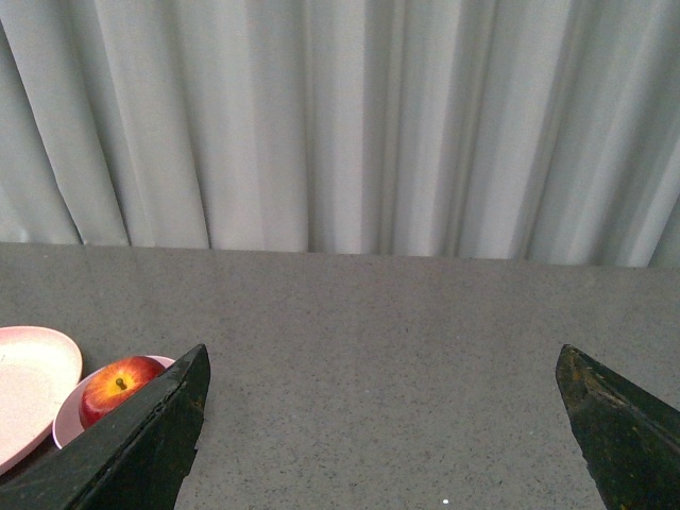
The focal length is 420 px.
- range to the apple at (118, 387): 0.374 m
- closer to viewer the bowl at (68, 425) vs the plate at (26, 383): the bowl
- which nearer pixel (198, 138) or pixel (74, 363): pixel (74, 363)
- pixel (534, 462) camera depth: 0.394 m
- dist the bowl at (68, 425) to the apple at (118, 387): 0.072 m
